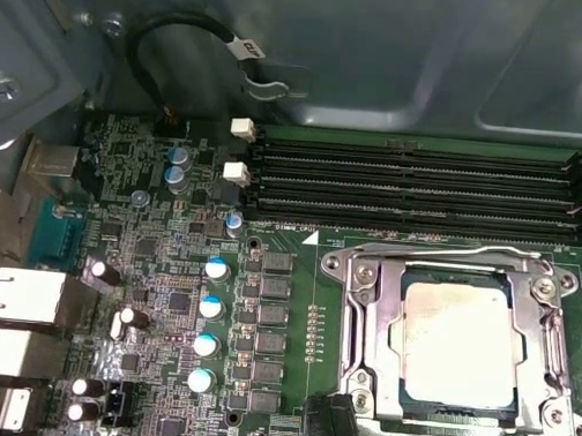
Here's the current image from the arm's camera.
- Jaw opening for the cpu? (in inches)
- Looks like 1.8 in.
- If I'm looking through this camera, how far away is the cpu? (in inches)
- Somewhere near 6.6 in.
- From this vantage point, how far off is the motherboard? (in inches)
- The camera is 7.1 in from the motherboard.
